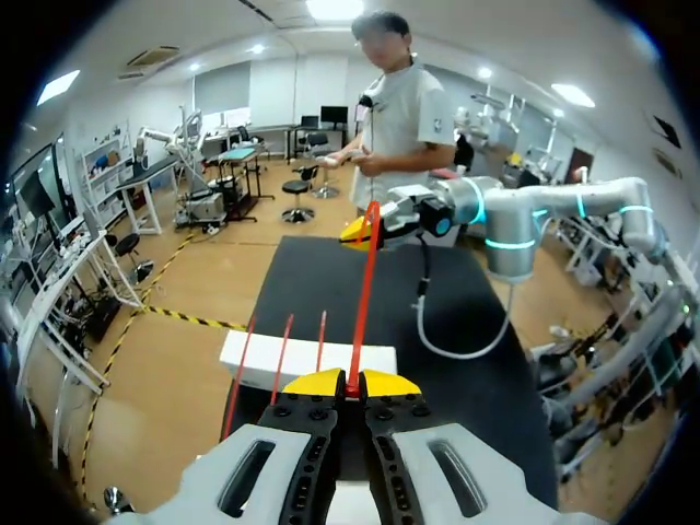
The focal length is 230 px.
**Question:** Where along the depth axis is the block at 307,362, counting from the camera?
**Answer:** That's 323 mm.

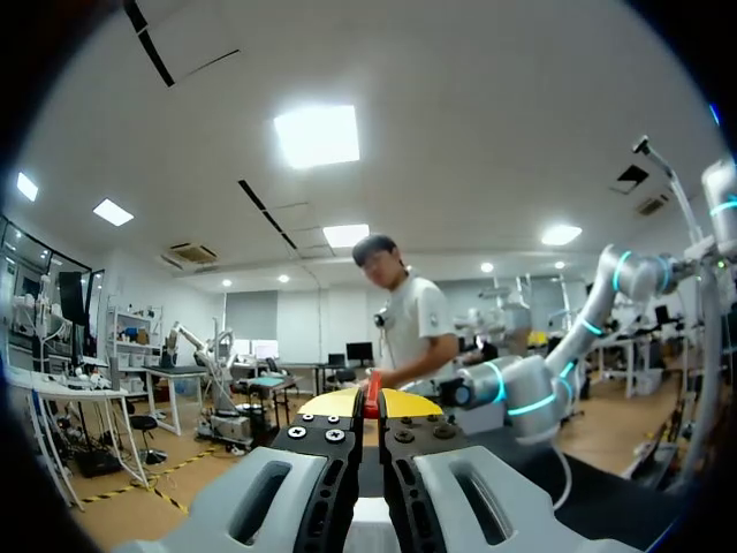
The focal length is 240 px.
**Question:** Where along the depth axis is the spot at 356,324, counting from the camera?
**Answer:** That's 5110 mm.

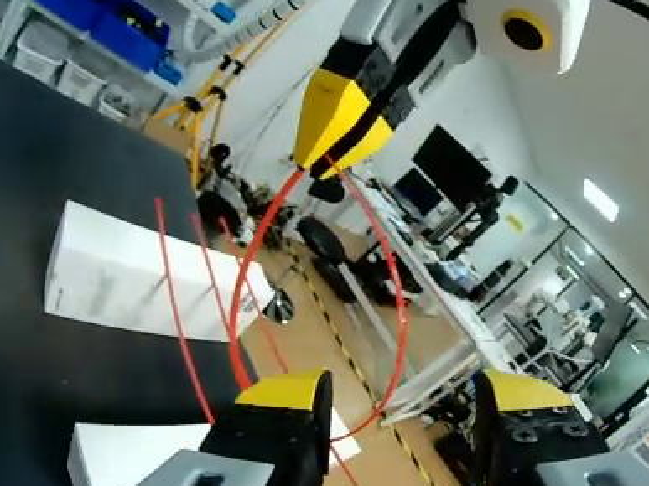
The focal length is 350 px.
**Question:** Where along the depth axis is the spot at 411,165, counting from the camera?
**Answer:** That's 3774 mm.

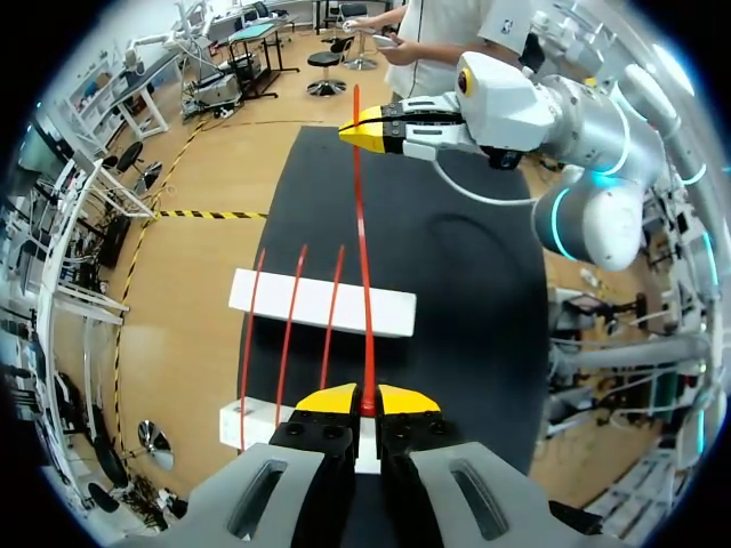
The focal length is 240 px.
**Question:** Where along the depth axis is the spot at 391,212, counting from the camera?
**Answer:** That's 507 mm.

